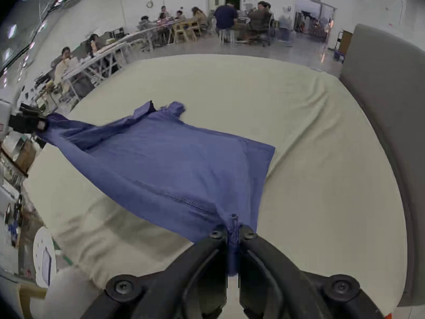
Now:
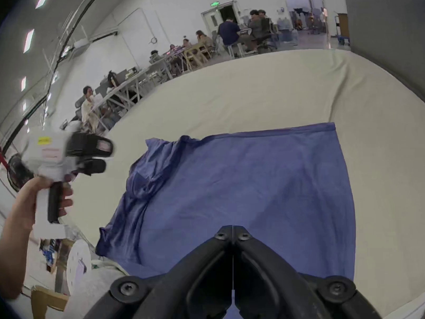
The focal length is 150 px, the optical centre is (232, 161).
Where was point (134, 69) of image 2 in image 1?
[121, 29]
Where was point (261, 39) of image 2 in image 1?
[256, 32]
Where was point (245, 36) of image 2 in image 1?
[242, 24]
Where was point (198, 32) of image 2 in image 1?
[194, 9]
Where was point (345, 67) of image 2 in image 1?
[322, 102]
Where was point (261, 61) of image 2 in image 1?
[239, 67]
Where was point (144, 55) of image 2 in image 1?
[135, 17]
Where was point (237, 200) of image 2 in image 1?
[165, 240]
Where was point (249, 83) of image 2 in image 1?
[213, 98]
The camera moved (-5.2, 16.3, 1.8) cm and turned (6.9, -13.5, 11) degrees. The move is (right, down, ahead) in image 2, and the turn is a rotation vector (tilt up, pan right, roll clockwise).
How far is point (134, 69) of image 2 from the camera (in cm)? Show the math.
Match in image 1: (121, 29)
Lens distortion: too large to triangulate
Depth ~ 641.4 cm
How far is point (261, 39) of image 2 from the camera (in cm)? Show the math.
Match in image 1: (256, 32)
Lens distortion: too large to triangulate
Depth ~ 304.5 cm
